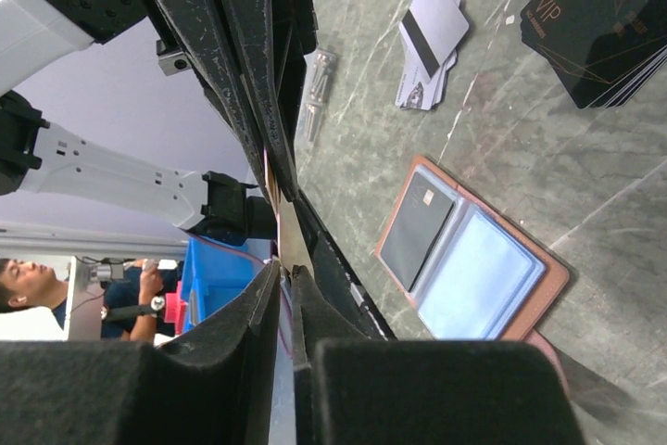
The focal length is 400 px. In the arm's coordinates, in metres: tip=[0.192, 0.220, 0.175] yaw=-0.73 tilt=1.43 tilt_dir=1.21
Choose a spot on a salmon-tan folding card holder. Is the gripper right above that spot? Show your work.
Salmon-tan folding card holder: pixel (553, 280)
Where the gripper would land: (583, 293)
Error right in the image: about -0.012 m
Error up in the image: about 0.008 m
Image right, in the arm's axes = (cos(yaw), sin(yaw)) = (cos(-0.73), sin(-0.73)) = (0.745, -0.667)
Image up, in the arm's axes = (-sin(yaw), cos(yaw)) = (0.667, 0.745)
Move = error right * image right + error up * image up = -0.012 * (0.745, -0.667) + 0.008 * (0.667, 0.745) = (-0.004, 0.014) m
New position = tip + move = (0.192, 0.220) + (-0.004, 0.014) = (0.188, 0.234) m
Distance to move = sqrt((-0.004)^2 + 0.014^2) = 0.015 m
Lined up (within 0.02 m)? 0.015 < 0.02, so yes
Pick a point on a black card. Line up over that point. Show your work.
Black card: pixel (427, 206)
Where the gripper would land: (583, 293)
Error right in the image: about -0.099 m
Error up in the image: about 0.079 m
Image right, in the arm's axes = (cos(yaw), sin(yaw)) = (cos(-0.73), sin(-0.73)) = (0.745, -0.667)
Image up, in the arm's axes = (-sin(yaw), cos(yaw)) = (0.667, 0.745)
Move = error right * image right + error up * image up = -0.099 * (0.745, -0.667) + 0.079 * (0.667, 0.745) = (-0.021, 0.125) m
New position = tip + move = (0.192, 0.220) + (-0.021, 0.125) = (0.171, 0.345) m
Distance to move = sqrt((-0.021)^2 + 0.125^2) = 0.127 m
Already lined up (within 0.02 m)? 0.127 >= 0.02, so no
